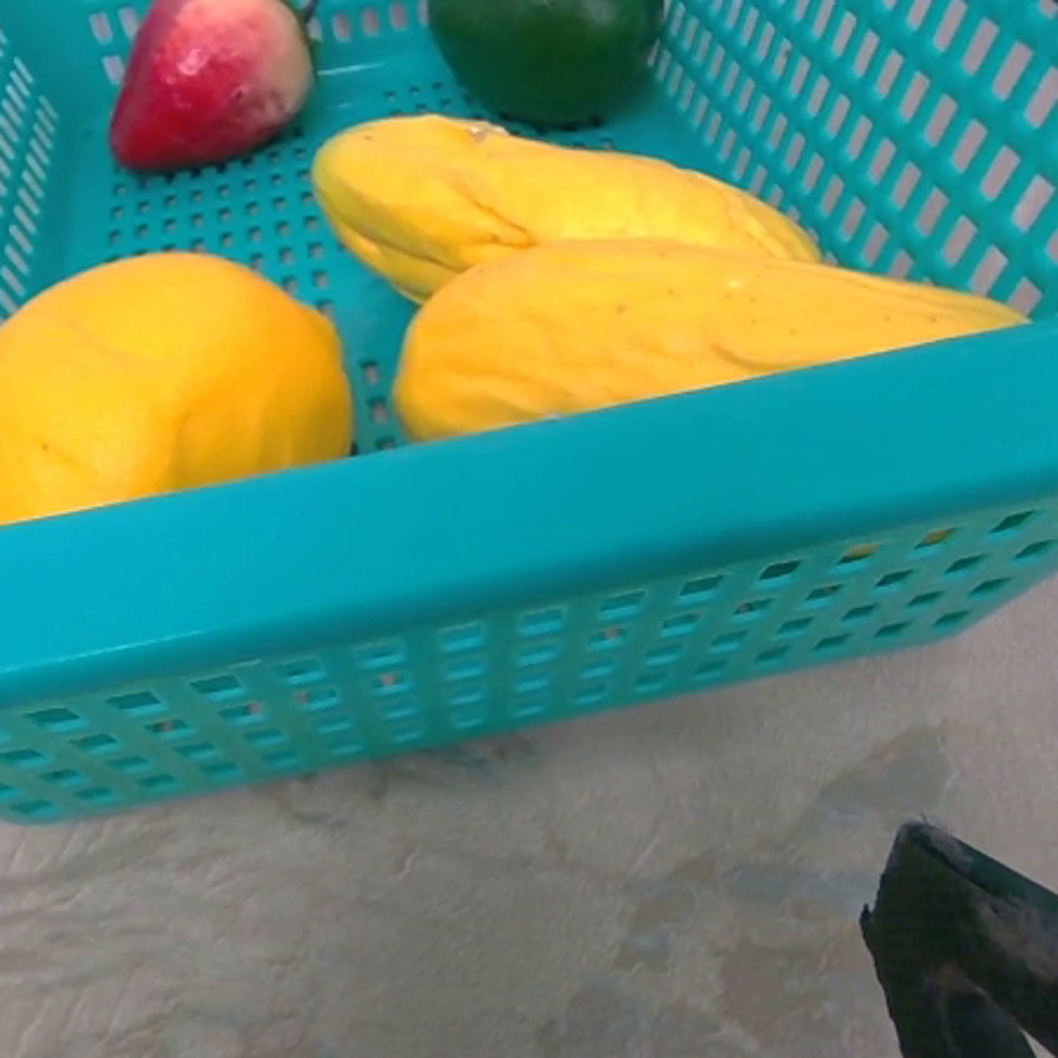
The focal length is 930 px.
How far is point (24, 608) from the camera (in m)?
0.071
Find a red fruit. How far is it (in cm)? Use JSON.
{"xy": [219, 80], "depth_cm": 28.5}
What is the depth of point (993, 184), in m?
0.175
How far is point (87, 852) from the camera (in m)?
0.169
